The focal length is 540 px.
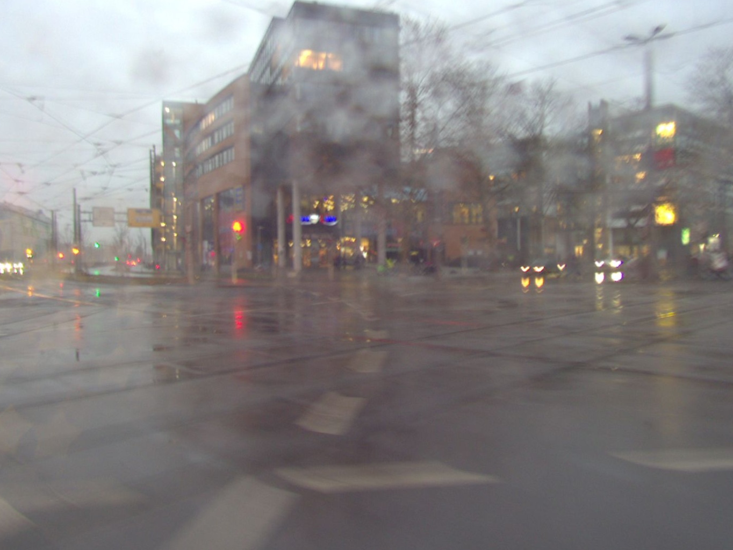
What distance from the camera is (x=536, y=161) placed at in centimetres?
5901

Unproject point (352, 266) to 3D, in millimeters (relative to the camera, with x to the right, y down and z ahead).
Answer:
(-1680, -927, 61315)

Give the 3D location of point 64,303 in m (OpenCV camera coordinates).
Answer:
(-10.82, 1.00, 18.40)

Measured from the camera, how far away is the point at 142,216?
2361 inches

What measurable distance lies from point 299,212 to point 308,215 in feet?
37.2

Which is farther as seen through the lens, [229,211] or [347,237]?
[347,237]

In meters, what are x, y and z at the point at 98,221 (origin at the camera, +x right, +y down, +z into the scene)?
(-29.76, -5.77, 56.98)

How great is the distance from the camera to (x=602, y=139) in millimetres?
65344

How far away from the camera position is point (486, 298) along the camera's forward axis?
717 inches

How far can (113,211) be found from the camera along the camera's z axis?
58.0 meters

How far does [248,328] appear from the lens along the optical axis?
11116 mm

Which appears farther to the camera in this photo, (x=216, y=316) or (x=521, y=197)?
(x=521, y=197)

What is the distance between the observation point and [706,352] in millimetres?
8128

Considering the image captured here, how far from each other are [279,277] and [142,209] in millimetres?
26525

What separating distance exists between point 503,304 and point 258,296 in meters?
9.40

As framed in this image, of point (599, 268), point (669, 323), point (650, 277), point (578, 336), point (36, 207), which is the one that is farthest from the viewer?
point (599, 268)

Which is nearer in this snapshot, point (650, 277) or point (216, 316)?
point (216, 316)

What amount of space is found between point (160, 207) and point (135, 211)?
9.56ft

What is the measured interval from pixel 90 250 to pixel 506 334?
57360 mm

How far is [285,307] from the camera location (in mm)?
15728

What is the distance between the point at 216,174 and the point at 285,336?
64.8 metres

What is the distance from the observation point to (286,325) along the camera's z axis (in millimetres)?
11915

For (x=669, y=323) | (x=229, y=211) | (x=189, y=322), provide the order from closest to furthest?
(x=669, y=323), (x=189, y=322), (x=229, y=211)
